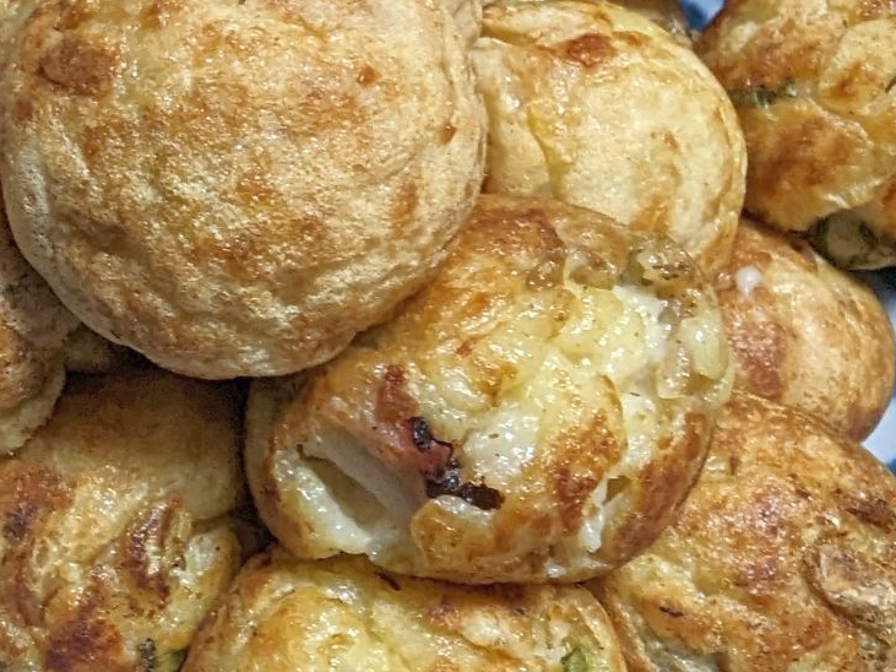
* **true distance the takoyaki ball near [234, 134] to pixel [79, 516]:** 4.7 cm
* **lens-to-pixel [576, 404] distance:** 18.9 cm
* **Euclidean pixel [455, 612]–pixel [576, 404]:** 2.5 cm
